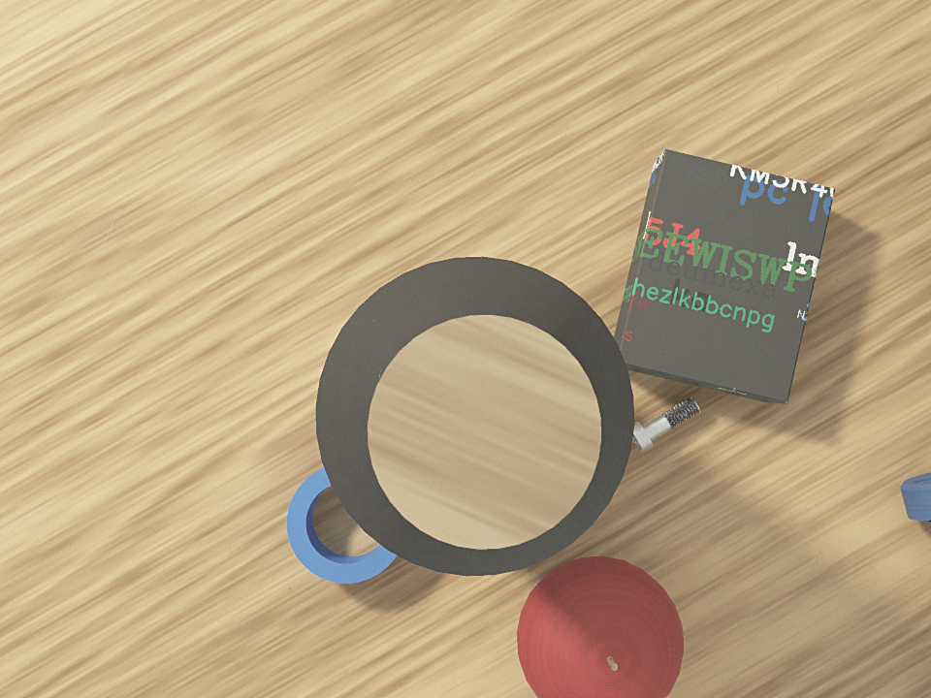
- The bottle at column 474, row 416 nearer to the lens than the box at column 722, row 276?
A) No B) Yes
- B) Yes
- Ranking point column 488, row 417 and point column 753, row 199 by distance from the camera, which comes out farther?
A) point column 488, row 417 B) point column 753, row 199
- B) point column 753, row 199
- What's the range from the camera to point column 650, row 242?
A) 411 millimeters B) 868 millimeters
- A) 411 millimeters
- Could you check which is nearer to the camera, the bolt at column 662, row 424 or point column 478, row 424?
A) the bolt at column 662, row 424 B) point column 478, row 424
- B) point column 478, row 424
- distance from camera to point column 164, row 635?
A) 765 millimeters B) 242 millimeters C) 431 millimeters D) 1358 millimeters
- C) 431 millimeters
